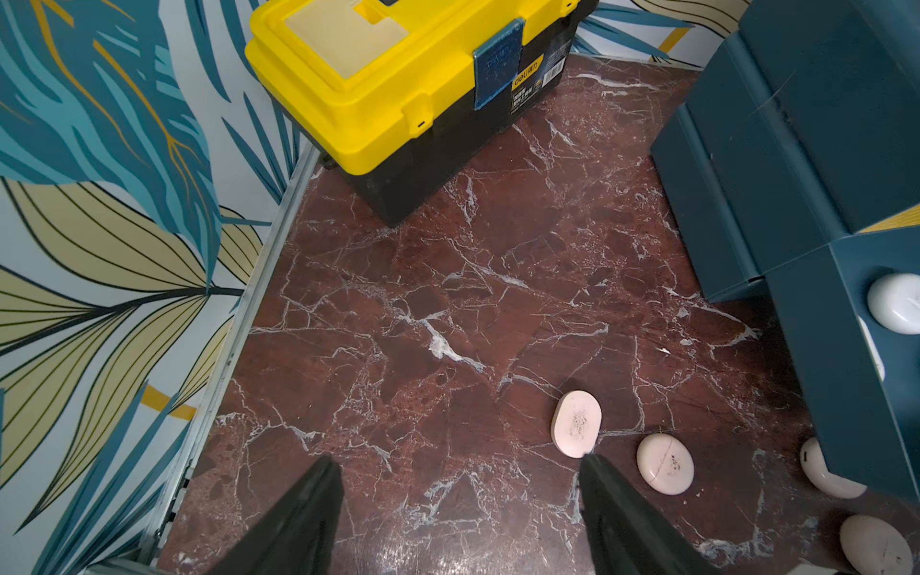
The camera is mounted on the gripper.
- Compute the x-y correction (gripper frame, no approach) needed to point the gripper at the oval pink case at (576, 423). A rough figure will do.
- Right 11 centimetres and down 16 centimetres.
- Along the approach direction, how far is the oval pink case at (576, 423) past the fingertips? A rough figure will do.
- 16 centimetres.
